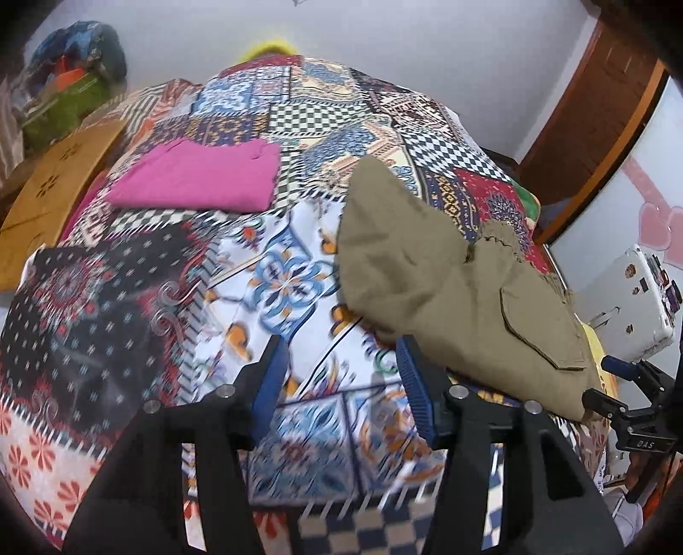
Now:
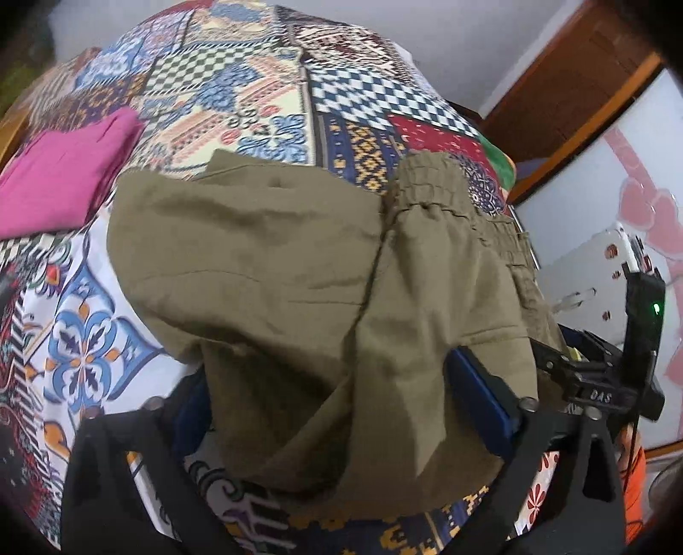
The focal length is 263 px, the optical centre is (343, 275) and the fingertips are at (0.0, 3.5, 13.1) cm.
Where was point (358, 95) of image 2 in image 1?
[433, 154]
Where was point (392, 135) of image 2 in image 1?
[458, 182]
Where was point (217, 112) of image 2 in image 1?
[358, 158]
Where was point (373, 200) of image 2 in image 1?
[454, 220]
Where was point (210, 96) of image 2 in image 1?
[353, 147]
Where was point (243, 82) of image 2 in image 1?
[367, 141]
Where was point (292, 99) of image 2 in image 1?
[400, 156]
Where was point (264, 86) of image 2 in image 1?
[381, 145]
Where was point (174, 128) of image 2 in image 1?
[337, 163]
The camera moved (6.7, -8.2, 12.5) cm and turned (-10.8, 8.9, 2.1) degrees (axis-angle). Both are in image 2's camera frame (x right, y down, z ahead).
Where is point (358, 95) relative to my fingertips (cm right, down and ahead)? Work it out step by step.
Same point in image 1: (433, 154)
Lens distortion: too large to triangulate
Depth ≈ 23.7 cm
Right of the camera ≈ 1.7 cm
Down from the camera ≈ -19.5 cm
From the fingertips = (right, down, depth) - fingertips = (1.7, -19.5, 23.7) - (0.0, 3.5, 13.1) = (1.7, -23.0, 10.6) cm
Would the fingertips close on that exact spot? no
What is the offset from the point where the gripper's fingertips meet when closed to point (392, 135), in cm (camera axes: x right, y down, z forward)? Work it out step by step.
Same point in image 1: (458, 182)
Lens distortion: too large to triangulate
Depth ≈ 22.4 cm
Right of the camera ≈ 4.8 cm
Down from the camera ≈ -13.5 cm
From the fingertips = (right, down, depth) - fingertips = (4.8, -13.5, 22.4) - (0.0, 3.5, 13.1) = (4.8, -17.0, 9.3) cm
Would the fingertips close on that exact spot? no
